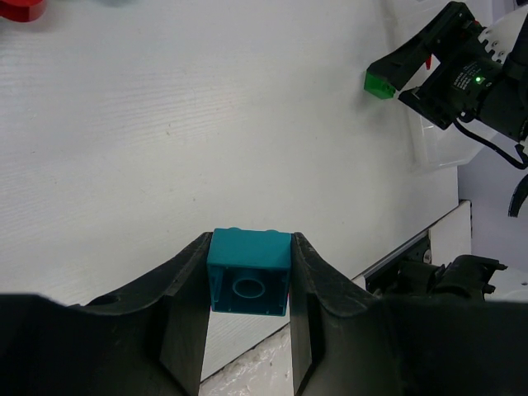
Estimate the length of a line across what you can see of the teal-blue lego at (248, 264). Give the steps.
True size ≈ 3.4 cm
Edges: (245, 312), (251, 231)
Apparent size = √((251 − 245)² + (312 − 231)²) = 81 px
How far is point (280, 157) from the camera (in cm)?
37.7
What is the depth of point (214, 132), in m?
0.32
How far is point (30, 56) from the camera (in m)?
0.23
